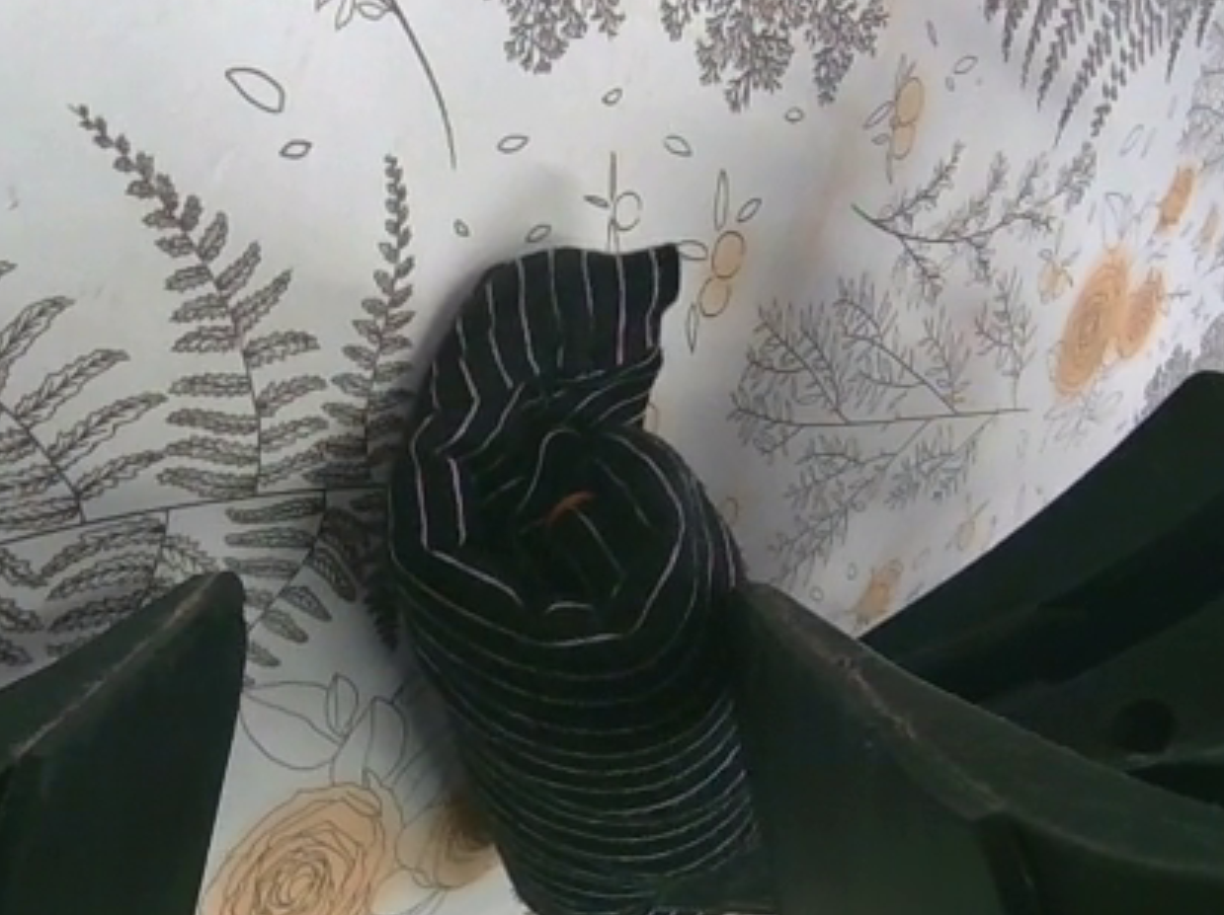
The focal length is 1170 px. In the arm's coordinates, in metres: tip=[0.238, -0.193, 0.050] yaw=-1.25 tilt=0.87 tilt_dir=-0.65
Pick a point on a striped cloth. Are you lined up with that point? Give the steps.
Striped cloth: at (564, 561)
Where the gripper would land if lowered straight down: (326, 521)
Offset right in the picture: about 0.023 m
Offset up in the picture: about -0.004 m
Picture right, in the arm's axes = (cos(yaw), sin(yaw)) = (cos(-1.25), sin(-1.25)) = (0.315, -0.949)
Picture up, in the arm's axes = (-sin(yaw), cos(yaw)) = (0.949, 0.315)
Move = offset right * picture right + offset up * picture up = 0.023 * (0.315, -0.949) + (-0.004) * (0.949, 0.315) = (0.003, -0.023) m
New position = tip + move = (0.238, -0.193) + (0.003, -0.023) = (0.241, -0.216) m
Distance to move = sqrt(0.003^2 + (-0.023)^2) = 0.023 m
Lined up (within 0.02 m)? 0.023 >= 0.02, so no
